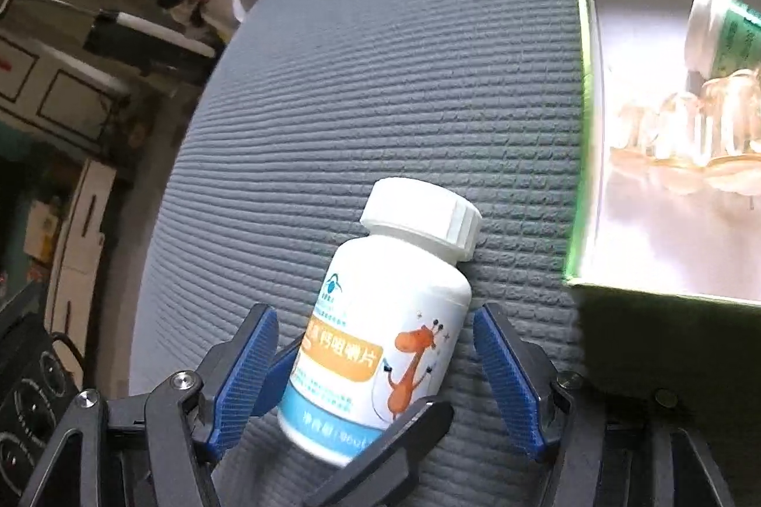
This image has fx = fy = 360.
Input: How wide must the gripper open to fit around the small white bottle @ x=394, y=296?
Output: 46 millimeters
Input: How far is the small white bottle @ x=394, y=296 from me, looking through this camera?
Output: 101 millimeters
